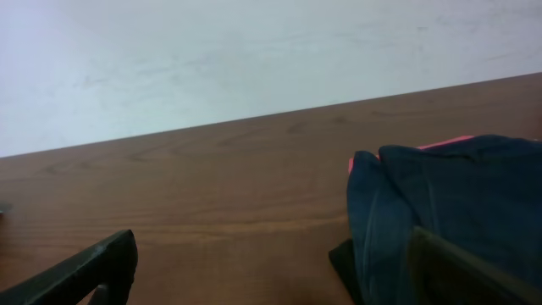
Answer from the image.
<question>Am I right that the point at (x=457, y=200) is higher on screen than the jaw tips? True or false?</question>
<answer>True.</answer>
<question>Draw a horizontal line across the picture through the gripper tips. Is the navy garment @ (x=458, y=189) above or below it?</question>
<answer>Above.</answer>
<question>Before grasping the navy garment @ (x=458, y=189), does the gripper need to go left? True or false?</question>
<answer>False.</answer>
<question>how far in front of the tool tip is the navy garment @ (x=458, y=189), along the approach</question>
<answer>7.0 in.</answer>
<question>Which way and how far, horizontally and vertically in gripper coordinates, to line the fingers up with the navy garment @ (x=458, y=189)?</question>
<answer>7.9 in to the right, then 3.4 in down.</answer>
